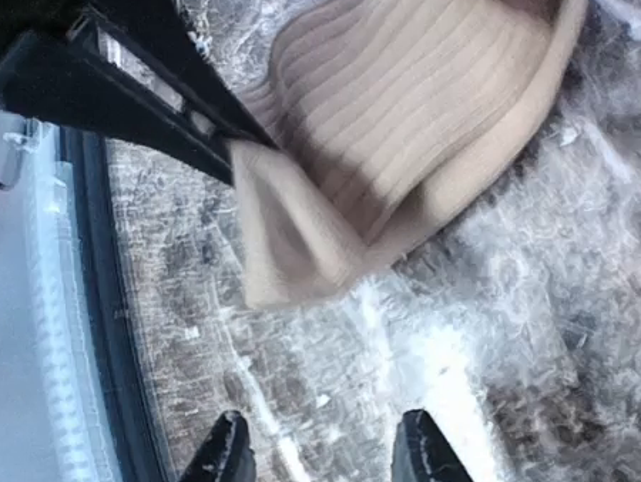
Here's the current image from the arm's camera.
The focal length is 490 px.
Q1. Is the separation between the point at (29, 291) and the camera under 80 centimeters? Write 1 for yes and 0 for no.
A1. 1

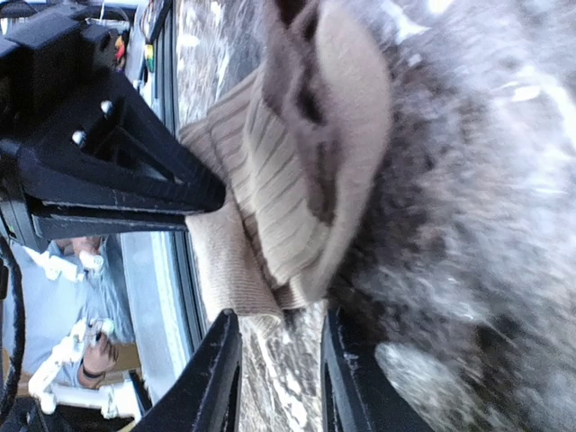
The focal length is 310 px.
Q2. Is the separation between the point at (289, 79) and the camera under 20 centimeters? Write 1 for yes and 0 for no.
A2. 1

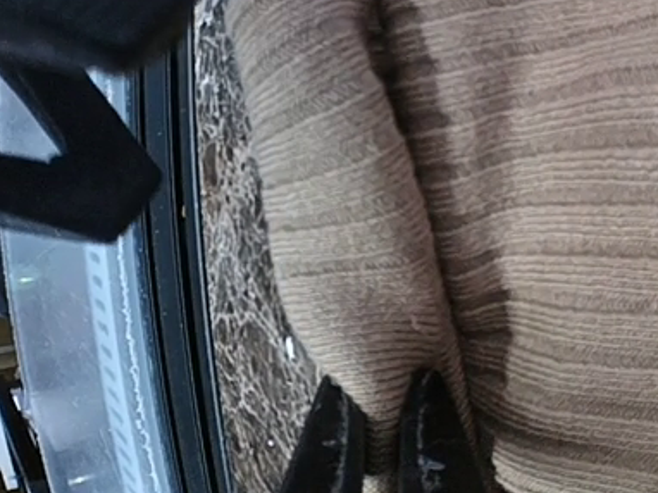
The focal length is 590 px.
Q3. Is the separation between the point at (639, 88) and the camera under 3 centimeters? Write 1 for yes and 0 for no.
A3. 0

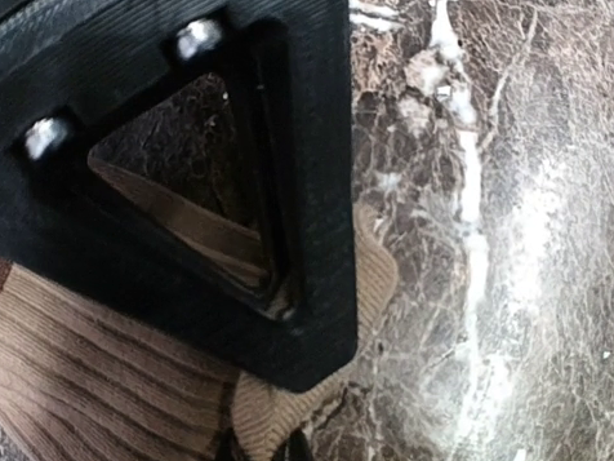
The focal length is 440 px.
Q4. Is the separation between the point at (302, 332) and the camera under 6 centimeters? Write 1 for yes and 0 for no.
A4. 0

